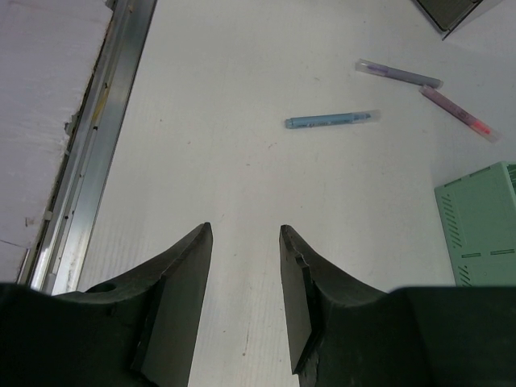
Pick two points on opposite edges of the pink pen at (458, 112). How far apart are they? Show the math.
Physical size ≈ 12.5 cm
Edges: (421, 87), (498, 139)
Size in the image = sqrt((498 - 421)^2 + (139 - 87)^2) = 93 px
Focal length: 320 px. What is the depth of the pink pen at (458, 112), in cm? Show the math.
Depth = focal length * physical size / size in the image = 320 * 12.5 / 93 = 43.0 cm
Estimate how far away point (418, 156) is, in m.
0.380
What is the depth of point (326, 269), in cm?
9.3
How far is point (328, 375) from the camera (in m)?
0.064
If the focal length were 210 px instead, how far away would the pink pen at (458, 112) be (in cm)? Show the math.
Depth = focal length * physical size / size in the image = 210 * 12.5 / 93 = 28.2 cm
